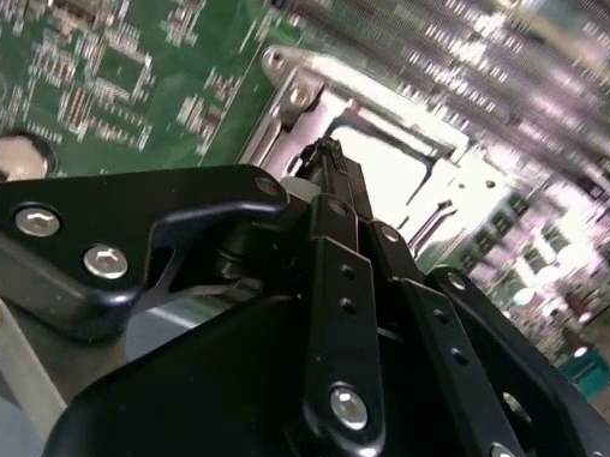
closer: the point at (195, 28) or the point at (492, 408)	point at (492, 408)
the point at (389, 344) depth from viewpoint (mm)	94
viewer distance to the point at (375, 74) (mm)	161
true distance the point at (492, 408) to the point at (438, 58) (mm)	118
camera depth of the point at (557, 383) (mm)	100
